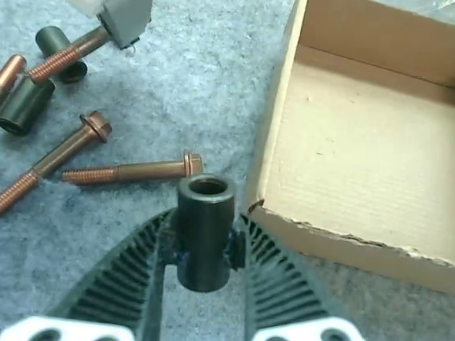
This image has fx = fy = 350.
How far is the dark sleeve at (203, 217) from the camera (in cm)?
11.4
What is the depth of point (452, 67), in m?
0.25
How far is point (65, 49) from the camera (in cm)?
18.6
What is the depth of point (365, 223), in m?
0.20
